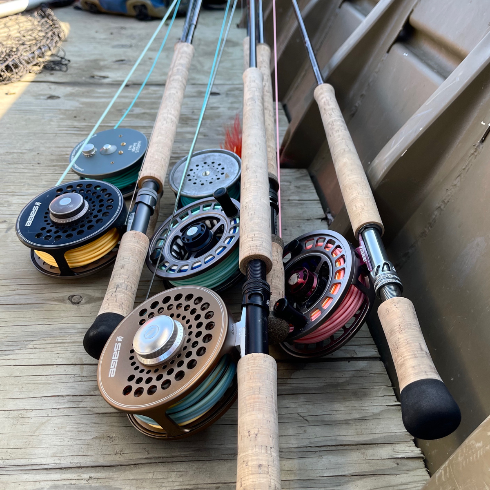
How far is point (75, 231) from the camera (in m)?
0.504
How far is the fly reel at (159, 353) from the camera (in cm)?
36.4
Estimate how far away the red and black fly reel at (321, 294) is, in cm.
42.3
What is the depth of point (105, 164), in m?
0.619
